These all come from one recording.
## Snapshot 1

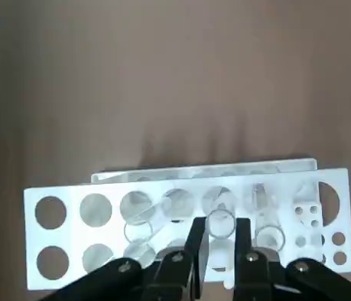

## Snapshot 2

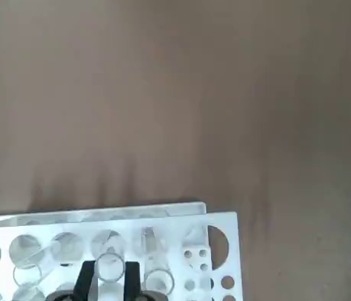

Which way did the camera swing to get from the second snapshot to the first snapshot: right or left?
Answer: left
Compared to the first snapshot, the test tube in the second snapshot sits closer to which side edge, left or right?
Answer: left
